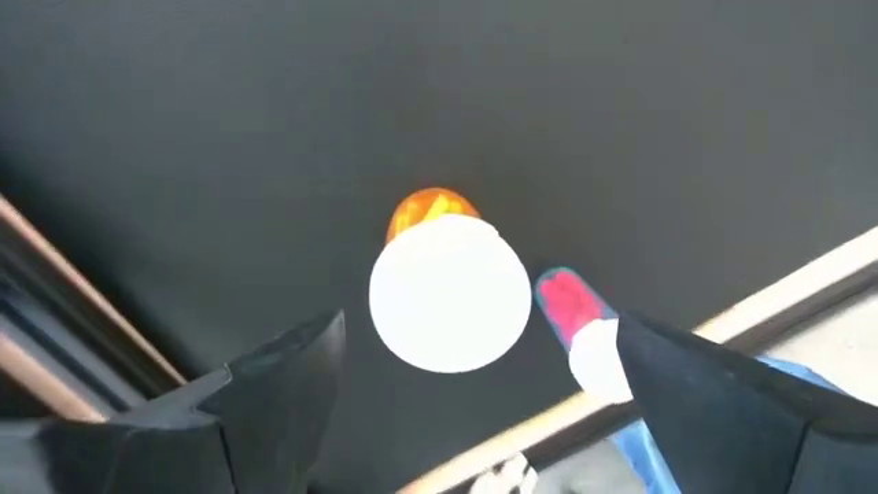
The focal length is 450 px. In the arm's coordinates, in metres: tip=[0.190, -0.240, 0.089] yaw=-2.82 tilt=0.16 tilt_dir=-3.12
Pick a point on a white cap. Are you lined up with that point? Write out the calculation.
White cap: at (449, 291)
Where the gripper would land: (462, 279)
Gap right in the image ≈ -0.003 m
Gap up in the image ≈ -0.004 m
Image right, in the arm's axes = (cos(yaw), sin(yaw)) = (cos(-2.82), sin(-2.82)) = (-0.949, -0.316)
Image up, in the arm's axes = (-sin(yaw), cos(yaw)) = (0.316, -0.949)
Move = gap right * image right + gap up * image up = -0.003 * (-0.949, -0.316) + (-0.004) * (0.316, -0.949) = (0.002, 0.005) m
Target = tip + move = (0.190, -0.240) + (0.002, 0.005) = (0.192, -0.235) m
Distance to move = sqrt(0.002^2 + 0.005^2) = 0.005 m
Lined up (within 0.02 m)? 0.005 < 0.02, so yes
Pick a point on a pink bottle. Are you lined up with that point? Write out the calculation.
Pink bottle: at (570, 319)
Where the gripper would land: (462, 279)
Gap right in the image ≈ 0.042 m
Gap up in the image ≈ -0.026 m
Image right, in the arm's axes = (cos(yaw), sin(yaw)) = (cos(-2.82), sin(-2.82)) = (-0.949, -0.316)
Image up, in the arm's axes = (-sin(yaw), cos(yaw)) = (0.316, -0.949)
Move = gap right * image right + gap up * image up = 0.042 * (-0.949, -0.316) + (-0.026) * (0.316, -0.949) = (-0.048, 0.011) m
Target = tip + move = (0.190, -0.240) + (-0.048, 0.011) = (0.142, -0.229) m
Distance to move = sqrt((-0.048)^2 + 0.011^2) = 0.049 m
Lined up (within 0.02 m)? 0.049 >= 0.02, so no
